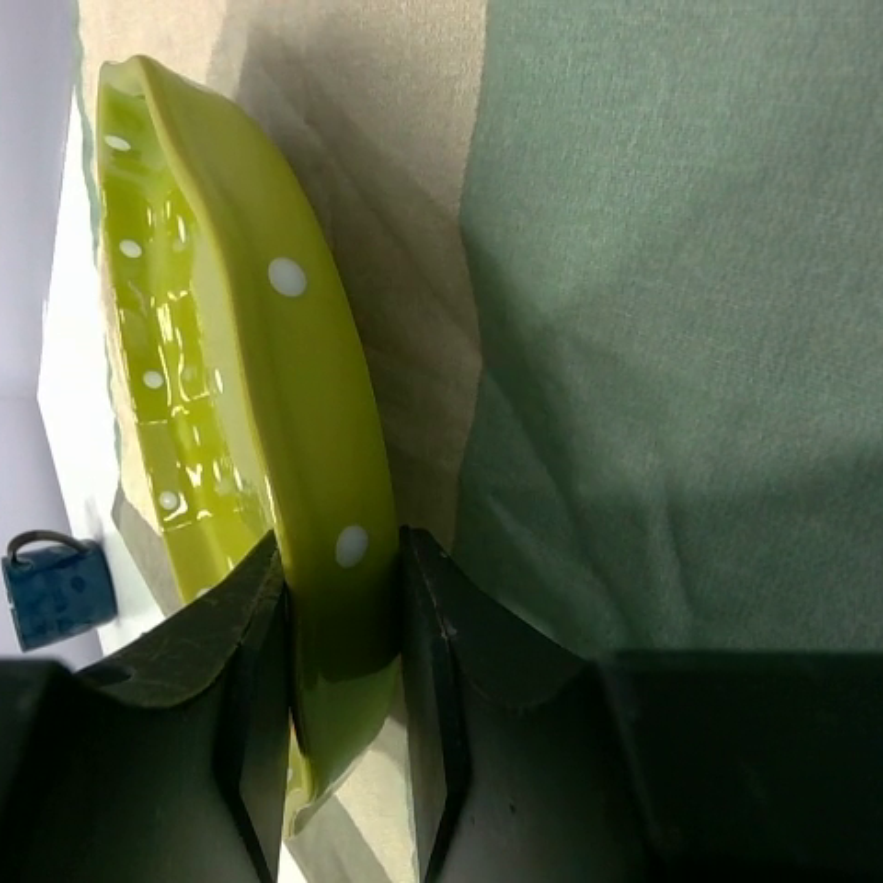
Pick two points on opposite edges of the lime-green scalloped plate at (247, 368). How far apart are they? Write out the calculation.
Actual size ≈ 13.4 cm
Opposite edges: (176, 76), (340, 775)
Size in pixels = √((340 − 176)² + (775 − 76)²) = 718 px
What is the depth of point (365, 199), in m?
0.162
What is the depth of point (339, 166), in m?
0.169
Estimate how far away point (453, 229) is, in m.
0.137
